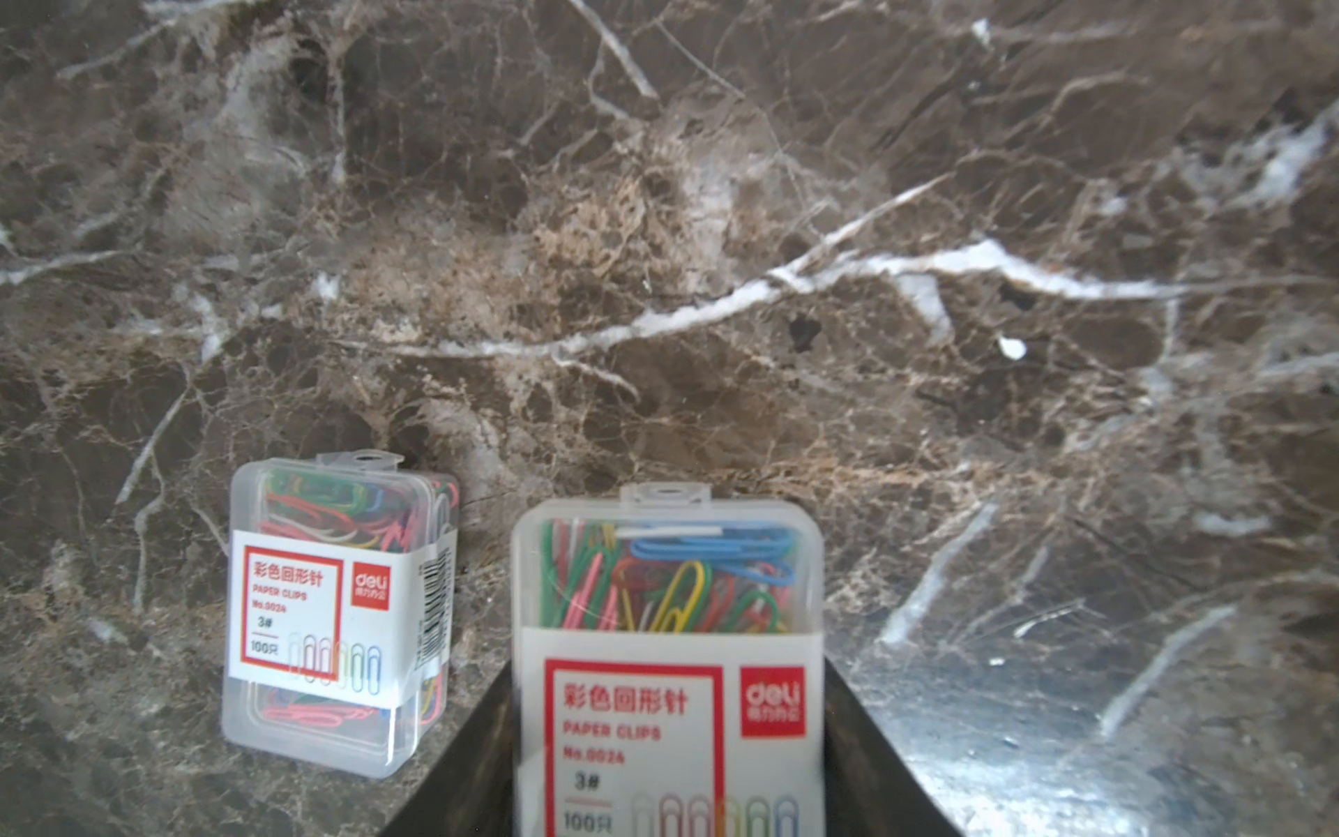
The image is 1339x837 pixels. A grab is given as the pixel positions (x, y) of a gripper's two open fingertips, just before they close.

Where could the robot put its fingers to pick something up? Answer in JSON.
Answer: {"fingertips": [[398, 427], [434, 755]]}

